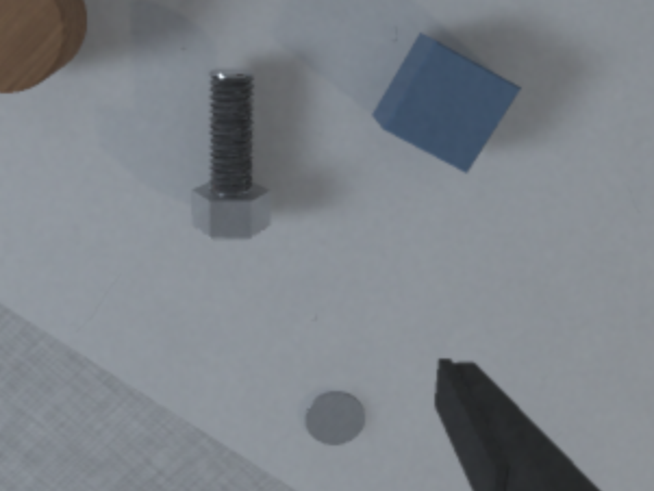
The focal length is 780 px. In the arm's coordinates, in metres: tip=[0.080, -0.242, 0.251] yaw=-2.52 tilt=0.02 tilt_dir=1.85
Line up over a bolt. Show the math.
Bolt: at (231, 159)
Spot straight below the gripper: (209, 133)
Gap right in the image: about 0.009 m
Gap up in the image: about -0.005 m
Image right, in the arm's axes = (cos(yaw), sin(yaw)) = (cos(-2.52), sin(-2.52)) = (-0.813, -0.582)
Image up, in the arm's axes = (-sin(yaw), cos(yaw)) = (0.582, -0.813)
Move = gap right * image right + gap up * image up = 0.009 * (-0.813, -0.582) + (-0.005) * (0.582, -0.813) = (-0.010, -0.001) m
New position = tip + move = (0.080, -0.242) + (-0.010, -0.001) = (0.070, -0.243) m
Distance to move = sqrt((-0.010)^2 + (-0.001)^2) = 0.010 m
Already lined up (within 0.02 m)? 0.010 < 0.02, so yes
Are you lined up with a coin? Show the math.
Coin: at (335, 418)
Spot straight below the gripper: (209, 133)
Gap right in the image: about 0.052 m
Gap up in the image: about -0.121 m
Image right, in the arm's axes = (cos(yaw), sin(yaw)) = (cos(-2.52), sin(-2.52)) = (-0.813, -0.582)
Image up, in the arm's axes = (-sin(yaw), cos(yaw)) = (0.582, -0.813)
Move = gap right * image right + gap up * image up = 0.052 * (-0.813, -0.582) + (-0.121) * (0.582, -0.813) = (-0.113, 0.068) m
New position = tip + move = (0.080, -0.242) + (-0.113, 0.068) = (-0.033, -0.174) m
Distance to move = sqrt((-0.113)^2 + 0.068^2) = 0.132 m
Lined up (within 0.02 m)? 0.132 >= 0.02, so no
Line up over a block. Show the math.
Block: at (444, 103)
Spot straight below the gripper: (209, 133)
Gap right in the image: about 0.080 m
Gap up in the image: about 0.017 m
Image right, in the arm's axes = (cos(yaw), sin(yaw)) = (cos(-2.52), sin(-2.52)) = (-0.813, -0.582)
Image up, in the arm's axes = (-sin(yaw), cos(yaw)) = (0.582, -0.813)
Move = gap right * image right + gap up * image up = 0.080 * (-0.813, -0.582) + 0.017 * (0.582, -0.813) = (-0.055, -0.060) m
New position = tip + move = (0.080, -0.242) + (-0.055, -0.060) = (0.025, -0.302) m
Distance to move = sqrt((-0.055)^2 + (-0.060)^2) = 0.081 m
Already lined up (within 0.02 m)? 0.081 >= 0.02, so no
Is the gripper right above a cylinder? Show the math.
Cylinder: at (9, 22)
Spot straight below the gripper: (209, 133)
Gap right in the image: about -0.060 m
Gap up in the image: about 0.044 m
Image right, in the arm's axes = (cos(yaw), sin(yaw)) = (cos(-2.52), sin(-2.52)) = (-0.813, -0.582)
Image up, in the arm's axes = (-sin(yaw), cos(yaw)) = (0.582, -0.813)
Move = gap right * image right + gap up * image up = -0.060 * (-0.813, -0.582) + 0.044 * (0.582, -0.813) = (0.074, -0.001) m
New position = tip + move = (0.080, -0.242) + (0.074, -0.001) = (0.154, -0.243) m
Distance to move = sqrt(0.074^2 + (-0.001)^2) = 0.074 m
Lined up (within 0.02 m)? 0.074 >= 0.02, so no
